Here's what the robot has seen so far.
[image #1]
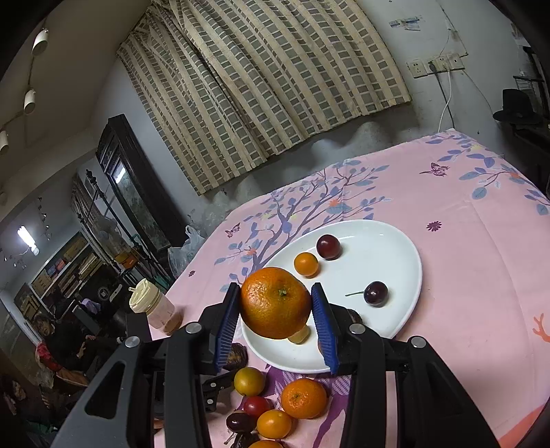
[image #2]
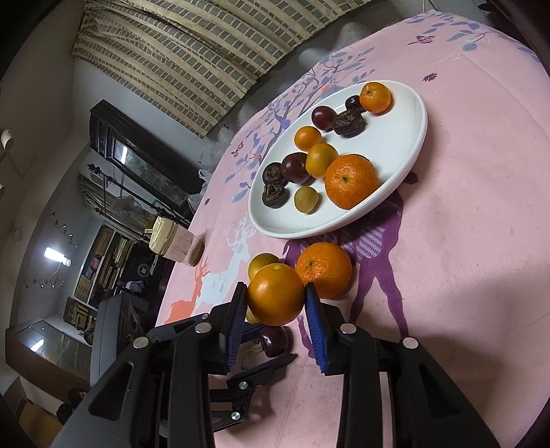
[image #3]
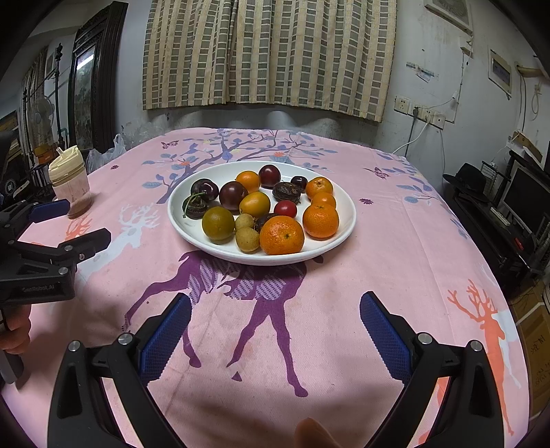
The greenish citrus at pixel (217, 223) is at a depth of 224 millimeters.
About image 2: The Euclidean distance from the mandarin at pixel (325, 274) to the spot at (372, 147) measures 154 millimeters.
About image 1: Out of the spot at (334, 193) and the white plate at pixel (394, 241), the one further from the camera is the spot at (334, 193).
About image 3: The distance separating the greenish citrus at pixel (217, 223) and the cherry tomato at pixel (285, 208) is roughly 90 millimeters.
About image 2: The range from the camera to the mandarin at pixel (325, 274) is 147 millimeters.
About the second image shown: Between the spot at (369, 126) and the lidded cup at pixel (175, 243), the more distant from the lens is the lidded cup at pixel (175, 243).
